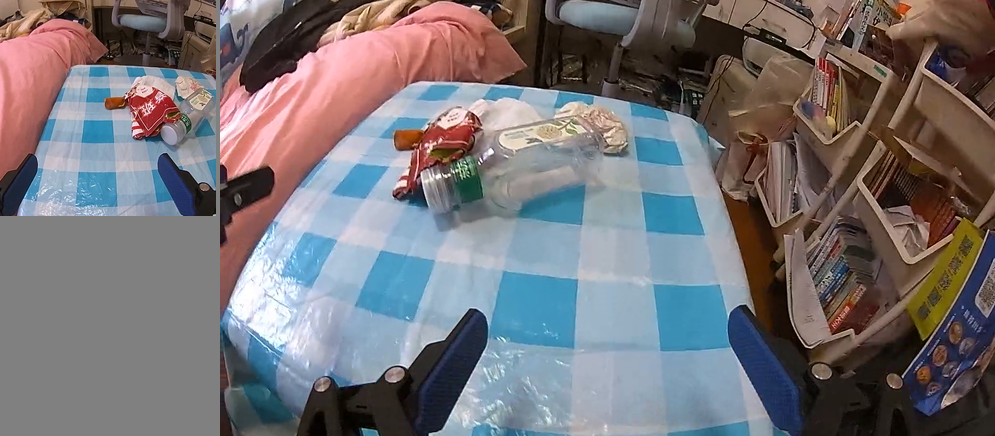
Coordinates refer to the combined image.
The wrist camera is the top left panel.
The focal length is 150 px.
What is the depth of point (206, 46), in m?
0.793
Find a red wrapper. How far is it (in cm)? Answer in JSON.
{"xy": [150, 111], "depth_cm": 26.5}
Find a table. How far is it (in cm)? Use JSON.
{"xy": [98, 189], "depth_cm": 19.1}
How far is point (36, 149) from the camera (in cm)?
24.2
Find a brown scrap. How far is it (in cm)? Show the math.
Pixel: (114, 103)
Endpoints: (104, 104), (126, 101)
Span in the image = sqrt((126 - 104)^2 + (104 - 101)^2) = 22 px
Actual span ≈ 4.7 cm
Depth = focal length * actual span / span in the image = 150 * 4.7 / 22 = 32.0 cm
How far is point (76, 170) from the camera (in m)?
0.213
